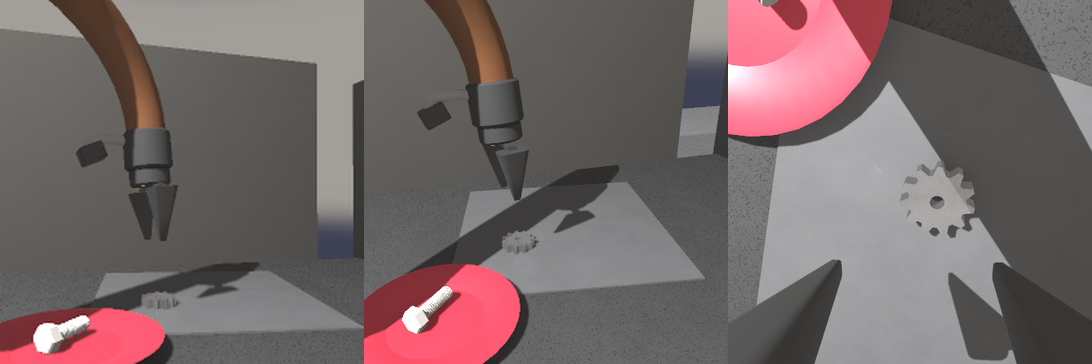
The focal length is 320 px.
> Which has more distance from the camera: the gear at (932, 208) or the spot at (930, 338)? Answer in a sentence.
My answer is the spot at (930, 338).
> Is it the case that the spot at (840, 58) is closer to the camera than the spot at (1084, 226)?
Yes
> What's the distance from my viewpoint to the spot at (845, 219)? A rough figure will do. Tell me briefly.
Close to 24 centimetres.
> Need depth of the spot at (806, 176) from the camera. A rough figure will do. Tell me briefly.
About 23 centimetres.
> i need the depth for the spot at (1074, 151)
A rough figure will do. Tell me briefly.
Approximately 20 centimetres.
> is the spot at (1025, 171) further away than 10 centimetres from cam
Yes
